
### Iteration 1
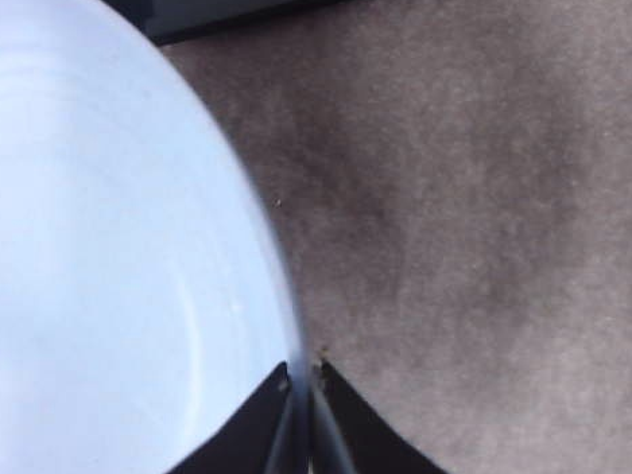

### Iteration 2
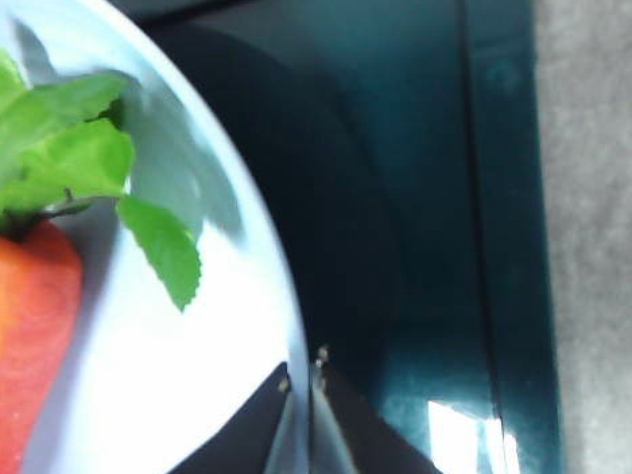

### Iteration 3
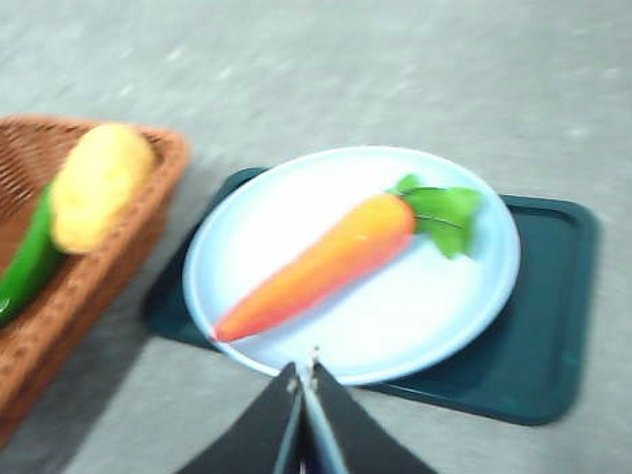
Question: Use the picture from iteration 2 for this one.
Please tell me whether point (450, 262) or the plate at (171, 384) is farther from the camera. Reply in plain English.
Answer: The more distant is the plate at (171, 384).

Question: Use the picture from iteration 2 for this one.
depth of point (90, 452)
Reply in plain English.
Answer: Somewhere near 7.1 inches.

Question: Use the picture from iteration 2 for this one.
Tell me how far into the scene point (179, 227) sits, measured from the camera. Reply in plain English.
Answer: 5.7 inches, roughly.

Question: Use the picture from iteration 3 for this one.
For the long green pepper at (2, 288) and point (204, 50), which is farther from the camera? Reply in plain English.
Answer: Point (204, 50).

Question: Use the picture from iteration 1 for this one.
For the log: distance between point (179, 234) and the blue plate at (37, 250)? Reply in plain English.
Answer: I get 2.1 inches.

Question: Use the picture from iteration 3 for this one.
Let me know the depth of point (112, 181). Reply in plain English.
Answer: The depth is 15.3 inches.

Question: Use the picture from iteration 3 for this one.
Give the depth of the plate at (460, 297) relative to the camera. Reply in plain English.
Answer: It's 14.0 inches away.

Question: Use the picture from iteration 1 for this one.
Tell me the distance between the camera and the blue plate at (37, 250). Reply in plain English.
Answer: About 7.2 inches from the camera.

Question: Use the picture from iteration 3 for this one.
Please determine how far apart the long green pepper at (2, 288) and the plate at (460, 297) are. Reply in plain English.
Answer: Roughly 11.7 inches in a straight line.

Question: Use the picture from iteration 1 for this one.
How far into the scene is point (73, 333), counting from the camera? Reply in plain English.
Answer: It's about 7.2 inches away.

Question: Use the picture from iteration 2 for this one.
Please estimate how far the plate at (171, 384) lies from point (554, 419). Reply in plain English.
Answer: That's roughly 3.8 inches.

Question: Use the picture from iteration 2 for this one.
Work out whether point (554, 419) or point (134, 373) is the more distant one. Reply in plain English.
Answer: It's point (134, 373).

